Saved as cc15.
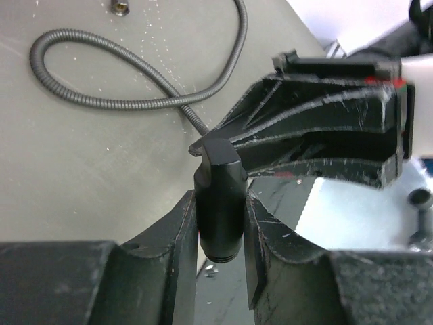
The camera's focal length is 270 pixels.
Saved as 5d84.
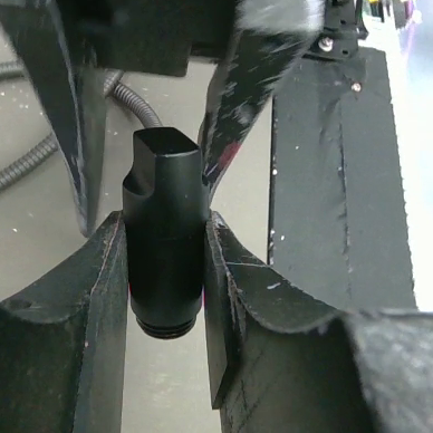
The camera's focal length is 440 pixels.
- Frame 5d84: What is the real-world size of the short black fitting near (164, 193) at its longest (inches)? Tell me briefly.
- My estimate is 2.6 in.
